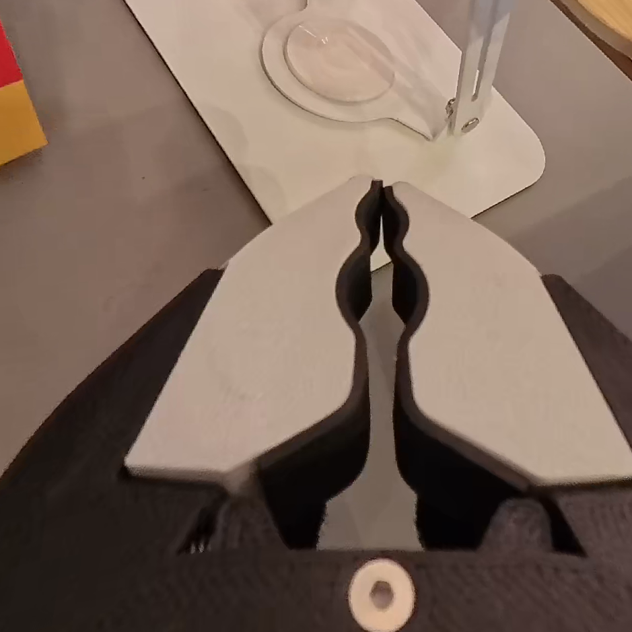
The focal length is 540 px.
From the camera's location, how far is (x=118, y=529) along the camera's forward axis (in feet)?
0.221

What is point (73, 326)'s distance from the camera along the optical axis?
0.218 meters

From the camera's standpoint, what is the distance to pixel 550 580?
0.055 metres

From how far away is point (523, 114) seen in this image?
30.2 cm

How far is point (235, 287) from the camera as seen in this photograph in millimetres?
95

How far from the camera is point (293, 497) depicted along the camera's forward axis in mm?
77

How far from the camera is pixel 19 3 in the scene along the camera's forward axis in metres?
0.268

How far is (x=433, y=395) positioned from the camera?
0.076 m

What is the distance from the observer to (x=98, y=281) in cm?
22.5
